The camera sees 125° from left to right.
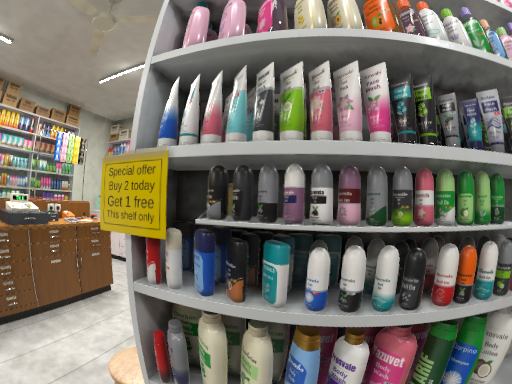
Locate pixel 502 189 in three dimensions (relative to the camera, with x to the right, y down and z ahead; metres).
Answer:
(0.468, -0.005, 0.271)

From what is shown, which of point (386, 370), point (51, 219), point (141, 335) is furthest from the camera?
point (51, 219)

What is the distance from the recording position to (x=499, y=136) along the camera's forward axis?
10.86 inches

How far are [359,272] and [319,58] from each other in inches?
16.82

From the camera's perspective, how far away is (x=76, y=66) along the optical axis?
2114mm

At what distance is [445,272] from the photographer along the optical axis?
301mm

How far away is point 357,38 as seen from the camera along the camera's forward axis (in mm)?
348

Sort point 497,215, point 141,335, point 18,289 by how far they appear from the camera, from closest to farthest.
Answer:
point 497,215
point 141,335
point 18,289

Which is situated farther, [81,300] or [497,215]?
[81,300]

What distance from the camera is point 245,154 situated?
0.385m

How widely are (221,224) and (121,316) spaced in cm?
215.4

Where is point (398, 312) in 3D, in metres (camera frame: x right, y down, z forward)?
(0.241, 0.204, 0.312)

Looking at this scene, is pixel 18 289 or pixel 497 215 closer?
pixel 497 215

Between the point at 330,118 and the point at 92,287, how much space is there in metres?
2.744

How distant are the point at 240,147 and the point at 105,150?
16.364 ft

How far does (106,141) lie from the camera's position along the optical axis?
13.764 feet

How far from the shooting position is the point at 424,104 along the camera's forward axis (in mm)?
329

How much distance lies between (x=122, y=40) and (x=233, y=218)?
258.7 cm

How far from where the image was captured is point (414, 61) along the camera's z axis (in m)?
0.373

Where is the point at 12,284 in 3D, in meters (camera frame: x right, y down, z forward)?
(-2.000, 0.760, 1.074)

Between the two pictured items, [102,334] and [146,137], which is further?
[102,334]

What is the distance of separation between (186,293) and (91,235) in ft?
7.572

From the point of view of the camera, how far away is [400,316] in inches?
11.95
